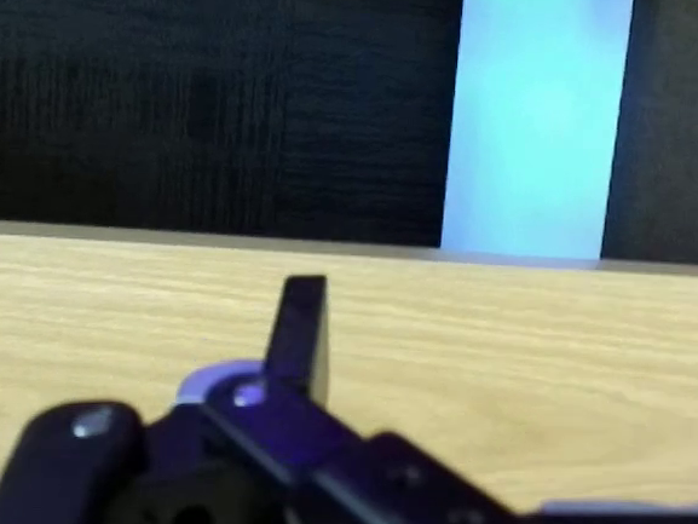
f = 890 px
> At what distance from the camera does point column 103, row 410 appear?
11.2 cm
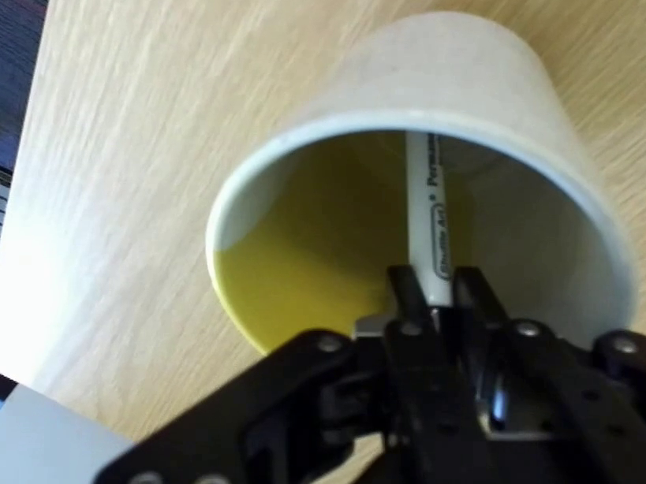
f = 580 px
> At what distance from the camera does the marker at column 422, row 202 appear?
17.0 cm
